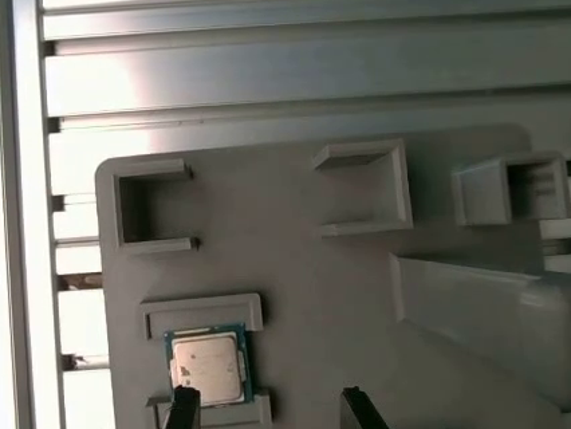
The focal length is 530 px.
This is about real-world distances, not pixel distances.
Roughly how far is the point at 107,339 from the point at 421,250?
0.526 ft

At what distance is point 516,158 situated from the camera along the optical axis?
236mm

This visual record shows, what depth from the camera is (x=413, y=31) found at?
27.9 centimetres

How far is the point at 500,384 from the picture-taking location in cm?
27.3

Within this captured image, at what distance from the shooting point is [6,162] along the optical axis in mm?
253

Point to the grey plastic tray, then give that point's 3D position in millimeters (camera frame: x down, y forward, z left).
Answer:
(343, 292), at (38, 264, -28)

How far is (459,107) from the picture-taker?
0.280 m

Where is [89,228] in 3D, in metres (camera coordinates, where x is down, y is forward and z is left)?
(0.007, 0.259, 0.099)

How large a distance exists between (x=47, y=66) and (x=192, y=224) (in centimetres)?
11.0

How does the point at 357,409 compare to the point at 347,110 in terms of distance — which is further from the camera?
the point at 347,110

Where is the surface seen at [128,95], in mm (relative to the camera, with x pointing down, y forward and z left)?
(-60, 262, 80)

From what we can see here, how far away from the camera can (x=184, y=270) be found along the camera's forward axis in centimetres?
25.7

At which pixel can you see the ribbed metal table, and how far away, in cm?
(343,8), 27.5 cm

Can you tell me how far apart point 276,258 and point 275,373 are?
0.056m

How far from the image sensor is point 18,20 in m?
0.255

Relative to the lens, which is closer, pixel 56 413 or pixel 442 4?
pixel 56 413

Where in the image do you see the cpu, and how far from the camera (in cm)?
(207, 365), 24.3 cm

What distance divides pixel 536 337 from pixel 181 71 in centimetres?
20.1

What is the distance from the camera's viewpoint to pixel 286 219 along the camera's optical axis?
26.2 centimetres
